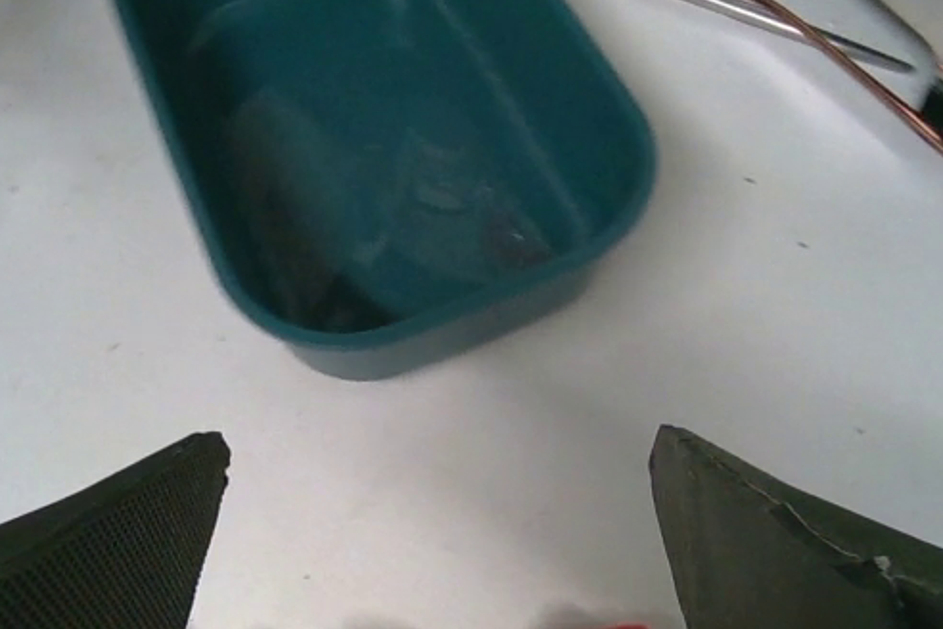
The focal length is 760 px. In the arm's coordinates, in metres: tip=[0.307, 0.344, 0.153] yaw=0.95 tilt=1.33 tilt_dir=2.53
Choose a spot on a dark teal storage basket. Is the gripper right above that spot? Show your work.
Dark teal storage basket: at (409, 146)
Going straight down, the gripper lands at: (443, 575)
Gap right in the picture ~ -0.015 m
Gap up in the picture ~ 0.189 m
Picture right, in the arm's axes = (cos(yaw), sin(yaw)) = (cos(0.95), sin(0.95)) = (0.582, 0.813)
Picture up, in the arm's axes = (-sin(yaw), cos(yaw)) = (-0.813, 0.582)
Move = gap right * picture right + gap up * picture up = -0.015 * (0.582, 0.813) + 0.189 * (-0.813, 0.582) = (-0.162, 0.098) m
Target = tip + move = (0.307, 0.344) + (-0.162, 0.098) = (0.145, 0.442) m
Length of the move = sqrt((-0.162)**2 + 0.098**2) = 0.189 m
Lined up (within 0.02 m)? 0.189 >= 0.02, so no
